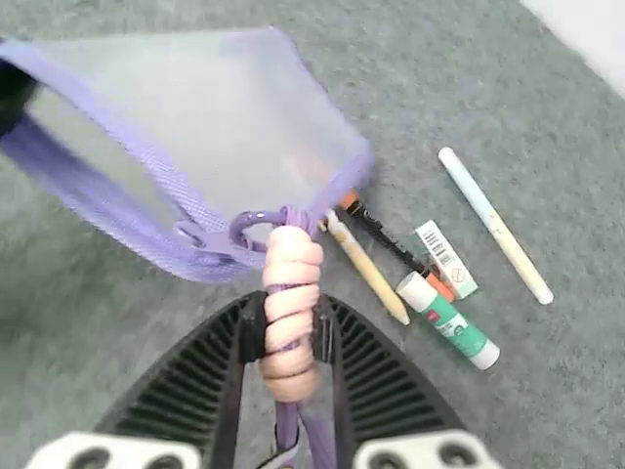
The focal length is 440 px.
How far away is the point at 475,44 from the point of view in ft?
1.288

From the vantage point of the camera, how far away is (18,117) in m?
0.159

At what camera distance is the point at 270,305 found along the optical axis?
0.122 m

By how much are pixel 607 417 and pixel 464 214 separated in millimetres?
185

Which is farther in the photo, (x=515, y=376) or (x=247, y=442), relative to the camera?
(x=515, y=376)

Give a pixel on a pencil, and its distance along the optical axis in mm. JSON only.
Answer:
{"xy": [367, 267], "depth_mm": 306}

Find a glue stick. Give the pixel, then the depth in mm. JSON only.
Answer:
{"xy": [450, 324], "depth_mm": 300}

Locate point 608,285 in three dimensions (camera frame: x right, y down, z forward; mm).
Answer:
(234, 41, 361)

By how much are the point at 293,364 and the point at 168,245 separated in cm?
8.0

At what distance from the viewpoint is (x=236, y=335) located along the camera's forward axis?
0.357 feet

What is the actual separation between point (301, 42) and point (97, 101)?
0.233 metres

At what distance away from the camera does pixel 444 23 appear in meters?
0.391

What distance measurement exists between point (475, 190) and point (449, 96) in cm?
8.8

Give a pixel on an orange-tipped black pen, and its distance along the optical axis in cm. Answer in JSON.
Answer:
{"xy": [386, 238], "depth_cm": 31.8}

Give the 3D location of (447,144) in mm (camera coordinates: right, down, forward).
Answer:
(102, -74, 359)

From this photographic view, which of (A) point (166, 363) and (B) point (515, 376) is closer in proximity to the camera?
(A) point (166, 363)

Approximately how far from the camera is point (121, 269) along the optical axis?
0.907 feet

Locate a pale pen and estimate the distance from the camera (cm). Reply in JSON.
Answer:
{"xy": [493, 228], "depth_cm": 33.8}

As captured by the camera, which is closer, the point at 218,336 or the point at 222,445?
the point at 222,445

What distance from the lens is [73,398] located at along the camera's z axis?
0.253m

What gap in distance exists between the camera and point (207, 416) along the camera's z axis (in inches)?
3.29
